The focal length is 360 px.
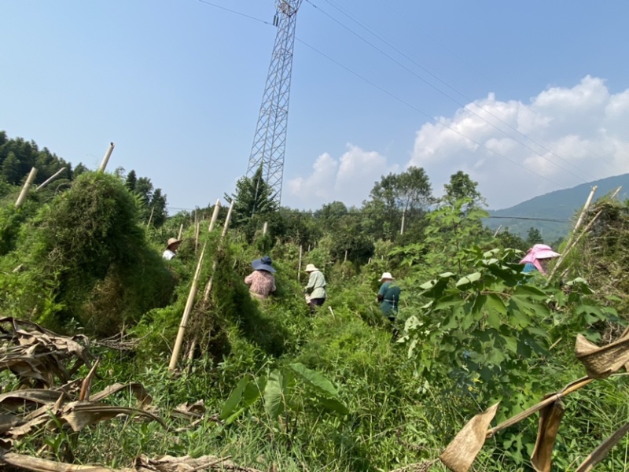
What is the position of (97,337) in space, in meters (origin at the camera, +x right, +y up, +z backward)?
(-2.23, -1.04, -3.67)

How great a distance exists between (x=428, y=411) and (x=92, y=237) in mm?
3299

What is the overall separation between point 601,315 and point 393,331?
3442 millimetres

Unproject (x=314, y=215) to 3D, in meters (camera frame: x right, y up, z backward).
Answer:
(0.06, 2.90, -51.78)

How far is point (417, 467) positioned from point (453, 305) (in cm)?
73

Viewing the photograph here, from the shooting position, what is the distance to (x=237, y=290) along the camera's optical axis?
392 cm

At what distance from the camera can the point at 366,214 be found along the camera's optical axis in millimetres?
44219

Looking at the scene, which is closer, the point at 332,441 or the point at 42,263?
the point at 332,441

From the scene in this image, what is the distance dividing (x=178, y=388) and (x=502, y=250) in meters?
2.55

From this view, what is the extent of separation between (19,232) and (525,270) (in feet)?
22.8

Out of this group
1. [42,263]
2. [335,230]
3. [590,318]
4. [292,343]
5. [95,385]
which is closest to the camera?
[590,318]

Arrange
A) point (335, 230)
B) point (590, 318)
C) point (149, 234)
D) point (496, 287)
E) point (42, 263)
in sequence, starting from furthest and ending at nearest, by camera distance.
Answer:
1. point (335, 230)
2. point (149, 234)
3. point (42, 263)
4. point (590, 318)
5. point (496, 287)

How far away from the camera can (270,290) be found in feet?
18.9

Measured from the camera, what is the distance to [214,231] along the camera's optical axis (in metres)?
3.86

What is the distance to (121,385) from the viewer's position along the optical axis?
1.31m

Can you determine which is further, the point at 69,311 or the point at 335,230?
the point at 335,230

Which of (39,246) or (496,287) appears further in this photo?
(39,246)

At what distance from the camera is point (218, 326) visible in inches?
143

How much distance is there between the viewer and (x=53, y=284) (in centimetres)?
328

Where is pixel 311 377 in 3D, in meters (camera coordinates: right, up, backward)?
(-0.02, -0.83, -2.11)

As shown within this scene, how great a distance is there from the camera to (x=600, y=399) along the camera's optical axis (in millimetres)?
2168

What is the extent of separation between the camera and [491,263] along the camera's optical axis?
176 centimetres

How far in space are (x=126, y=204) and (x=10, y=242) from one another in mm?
2997
